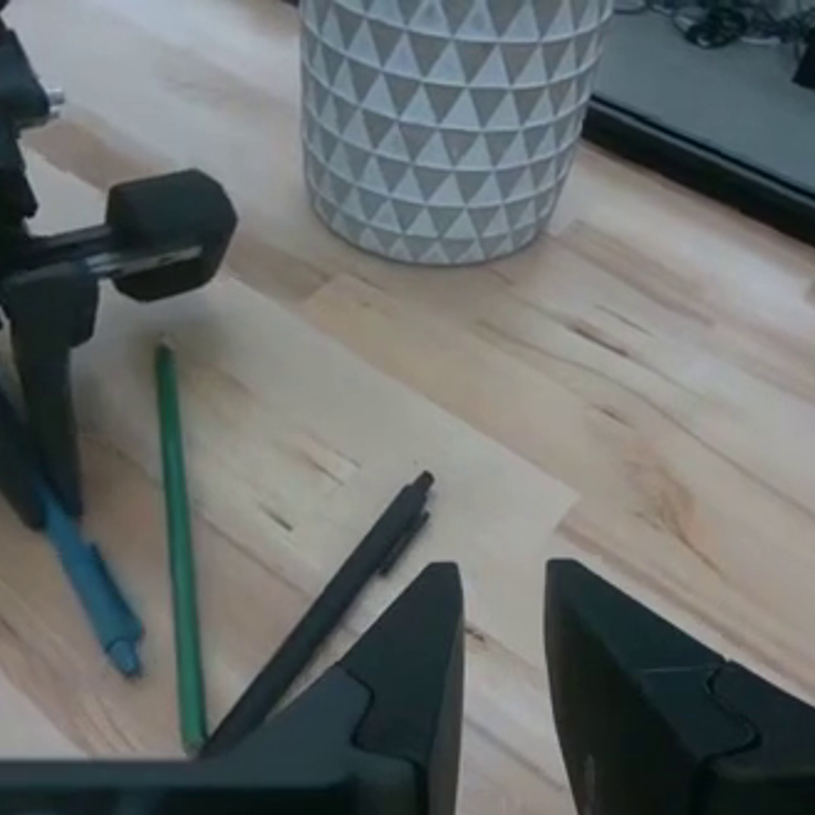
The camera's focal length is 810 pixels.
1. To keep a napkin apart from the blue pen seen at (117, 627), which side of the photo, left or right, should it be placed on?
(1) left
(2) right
2
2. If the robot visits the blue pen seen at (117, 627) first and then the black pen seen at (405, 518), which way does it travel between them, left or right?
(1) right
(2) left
1
